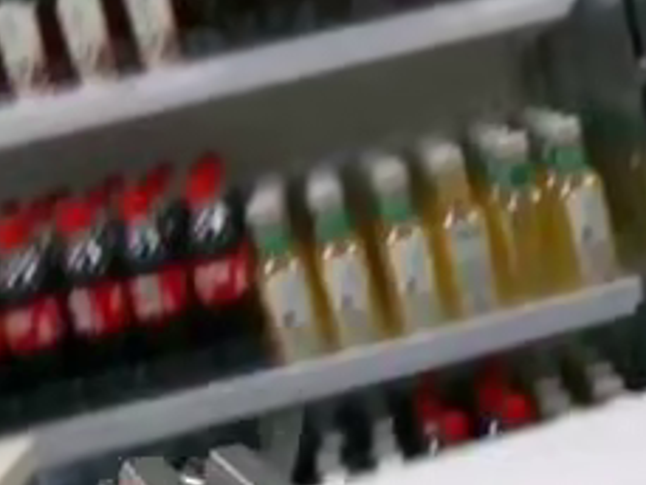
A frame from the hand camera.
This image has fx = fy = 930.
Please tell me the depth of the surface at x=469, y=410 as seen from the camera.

1.157 metres or so.

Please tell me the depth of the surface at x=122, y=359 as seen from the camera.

1.093 metres or so.

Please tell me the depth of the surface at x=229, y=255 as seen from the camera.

1.074 metres or so.

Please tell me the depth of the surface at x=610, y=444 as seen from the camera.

0.514 metres or so.

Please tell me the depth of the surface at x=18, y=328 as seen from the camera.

1.073 metres or so.

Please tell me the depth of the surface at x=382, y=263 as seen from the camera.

1.096 metres or so.

